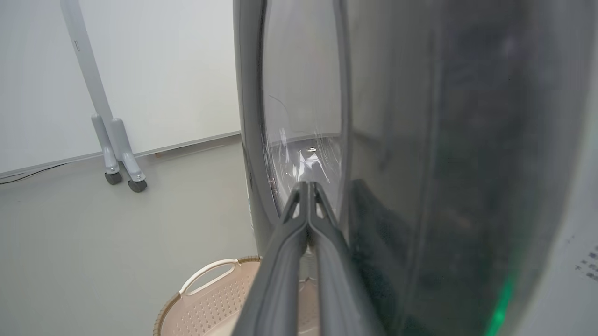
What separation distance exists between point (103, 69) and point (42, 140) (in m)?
0.373

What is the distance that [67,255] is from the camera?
0.582 m

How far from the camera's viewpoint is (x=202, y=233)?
67.8cm

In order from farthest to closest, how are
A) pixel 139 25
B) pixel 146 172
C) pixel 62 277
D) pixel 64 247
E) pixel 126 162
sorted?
pixel 146 172 → pixel 126 162 → pixel 139 25 → pixel 64 247 → pixel 62 277

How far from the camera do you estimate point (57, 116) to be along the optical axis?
30.86 inches

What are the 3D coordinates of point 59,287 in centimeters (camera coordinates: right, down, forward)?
(-55.3, 27.9, 50.4)

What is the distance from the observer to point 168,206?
0.768 meters

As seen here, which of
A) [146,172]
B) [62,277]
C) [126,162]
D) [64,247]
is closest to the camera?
[62,277]

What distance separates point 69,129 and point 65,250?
481 mm

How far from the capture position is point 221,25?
2.784ft

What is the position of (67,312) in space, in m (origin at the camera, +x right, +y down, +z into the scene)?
(-0.491, 0.309, 0.461)

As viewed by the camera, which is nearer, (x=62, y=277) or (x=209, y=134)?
(x=62, y=277)

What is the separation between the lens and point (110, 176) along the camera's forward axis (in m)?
0.823

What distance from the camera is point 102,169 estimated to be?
94.8 cm

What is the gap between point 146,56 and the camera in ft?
2.553

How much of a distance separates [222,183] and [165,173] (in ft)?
0.823

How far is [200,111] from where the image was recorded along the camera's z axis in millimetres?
966

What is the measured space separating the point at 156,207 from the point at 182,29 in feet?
2.050

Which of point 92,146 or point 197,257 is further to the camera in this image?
point 92,146

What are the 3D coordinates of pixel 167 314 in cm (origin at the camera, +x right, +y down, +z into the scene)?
(-20.3, 22.9, 35.1)

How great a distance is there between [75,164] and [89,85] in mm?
444

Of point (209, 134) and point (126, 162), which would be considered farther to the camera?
point (209, 134)

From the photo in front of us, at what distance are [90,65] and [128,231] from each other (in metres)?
0.550
